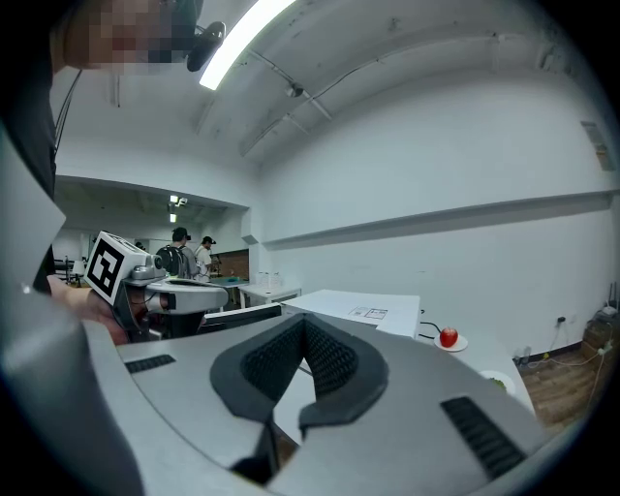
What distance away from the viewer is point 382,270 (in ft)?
4.487

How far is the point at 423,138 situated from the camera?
972mm

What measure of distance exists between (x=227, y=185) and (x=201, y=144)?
86.5cm

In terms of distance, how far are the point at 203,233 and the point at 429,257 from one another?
7152 mm

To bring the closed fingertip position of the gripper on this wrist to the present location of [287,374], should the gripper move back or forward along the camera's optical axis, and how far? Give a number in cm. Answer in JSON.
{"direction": "back", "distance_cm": 2.5}

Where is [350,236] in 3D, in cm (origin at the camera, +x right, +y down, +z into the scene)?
(48.1, -8.9, 161.5)

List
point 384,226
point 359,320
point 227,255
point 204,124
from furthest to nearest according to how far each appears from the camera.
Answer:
point 227,255 > point 204,124 > point 384,226 > point 359,320

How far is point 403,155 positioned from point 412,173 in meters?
0.215

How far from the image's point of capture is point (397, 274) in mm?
1266

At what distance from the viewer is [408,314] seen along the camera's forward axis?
0.306 meters

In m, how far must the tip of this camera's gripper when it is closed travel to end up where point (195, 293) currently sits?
0.132

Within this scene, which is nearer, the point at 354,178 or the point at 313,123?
the point at 354,178

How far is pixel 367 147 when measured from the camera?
1.354 metres

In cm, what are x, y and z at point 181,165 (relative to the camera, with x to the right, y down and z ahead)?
(-196.0, -124.0, 168.8)

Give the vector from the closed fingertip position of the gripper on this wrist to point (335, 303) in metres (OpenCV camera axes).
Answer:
(0.102, 0.147, 0.364)

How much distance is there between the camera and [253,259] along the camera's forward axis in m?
2.676

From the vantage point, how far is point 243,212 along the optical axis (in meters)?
2.794

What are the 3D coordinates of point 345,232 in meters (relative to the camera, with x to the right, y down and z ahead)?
(0.435, -0.147, 1.655)

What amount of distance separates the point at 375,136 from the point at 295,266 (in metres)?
1.971

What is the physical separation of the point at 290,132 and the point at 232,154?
1.173m

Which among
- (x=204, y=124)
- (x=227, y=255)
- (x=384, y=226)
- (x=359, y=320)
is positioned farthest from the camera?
(x=227, y=255)

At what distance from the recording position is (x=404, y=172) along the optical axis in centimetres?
112.5

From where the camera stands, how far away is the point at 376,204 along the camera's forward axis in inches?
51.72

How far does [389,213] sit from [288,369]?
4.694ft

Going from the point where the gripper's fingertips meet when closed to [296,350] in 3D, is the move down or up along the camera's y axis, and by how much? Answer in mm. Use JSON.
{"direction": "down", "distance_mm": 26}

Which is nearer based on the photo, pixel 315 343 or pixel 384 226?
pixel 315 343

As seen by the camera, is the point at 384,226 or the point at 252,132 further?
the point at 252,132
